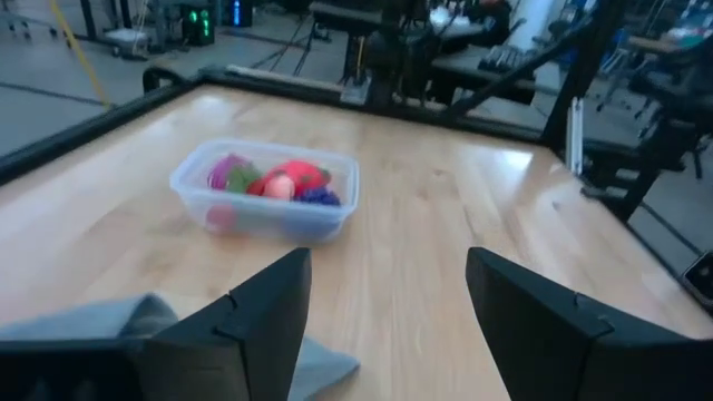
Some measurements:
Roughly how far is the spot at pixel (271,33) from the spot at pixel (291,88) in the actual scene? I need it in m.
3.54 metres

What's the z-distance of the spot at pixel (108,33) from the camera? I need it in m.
3.21 metres

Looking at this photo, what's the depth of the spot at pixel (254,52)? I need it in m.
3.51 metres

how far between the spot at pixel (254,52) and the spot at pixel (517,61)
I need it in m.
3.04 metres

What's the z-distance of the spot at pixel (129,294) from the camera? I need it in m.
0.27 metres

